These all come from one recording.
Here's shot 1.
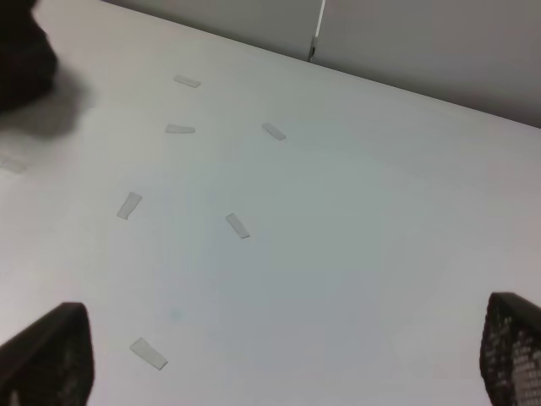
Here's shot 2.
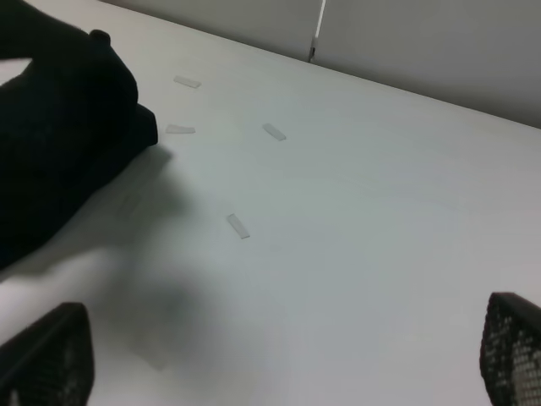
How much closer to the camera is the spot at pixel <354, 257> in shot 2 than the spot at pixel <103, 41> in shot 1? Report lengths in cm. 19.0
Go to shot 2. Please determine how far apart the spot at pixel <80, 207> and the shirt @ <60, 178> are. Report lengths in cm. 5.1
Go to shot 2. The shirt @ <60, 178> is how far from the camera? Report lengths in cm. 41.0
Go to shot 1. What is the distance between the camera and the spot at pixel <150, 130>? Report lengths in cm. 55.7
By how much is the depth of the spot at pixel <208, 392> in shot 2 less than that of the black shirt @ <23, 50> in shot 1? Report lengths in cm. 11.8
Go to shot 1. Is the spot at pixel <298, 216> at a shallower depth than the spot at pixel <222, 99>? yes
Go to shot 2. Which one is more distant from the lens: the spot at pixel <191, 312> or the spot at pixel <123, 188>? spot at pixel <123, 188>
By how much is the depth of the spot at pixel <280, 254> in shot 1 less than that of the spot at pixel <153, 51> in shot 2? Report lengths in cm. 20.5
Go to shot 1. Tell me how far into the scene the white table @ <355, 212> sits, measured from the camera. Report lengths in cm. 52.2
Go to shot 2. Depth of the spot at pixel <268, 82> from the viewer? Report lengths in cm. 65.9
